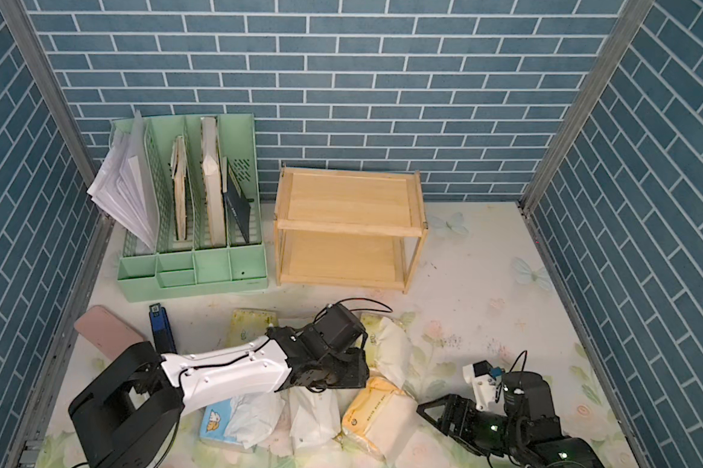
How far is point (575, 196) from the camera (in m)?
1.080
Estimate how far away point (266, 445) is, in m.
0.833
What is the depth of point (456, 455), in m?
0.827
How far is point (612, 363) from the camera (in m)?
0.949
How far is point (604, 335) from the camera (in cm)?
98.5
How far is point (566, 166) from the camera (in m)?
1.113
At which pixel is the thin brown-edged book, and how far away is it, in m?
(180, 155), 1.031 m
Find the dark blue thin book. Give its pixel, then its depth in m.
(239, 207), 1.044 m
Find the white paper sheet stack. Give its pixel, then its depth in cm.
(127, 184), 90.3 cm
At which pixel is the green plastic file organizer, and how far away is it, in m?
(210, 227), 1.060 m
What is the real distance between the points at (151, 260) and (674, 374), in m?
1.049
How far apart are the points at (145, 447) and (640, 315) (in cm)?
92.9
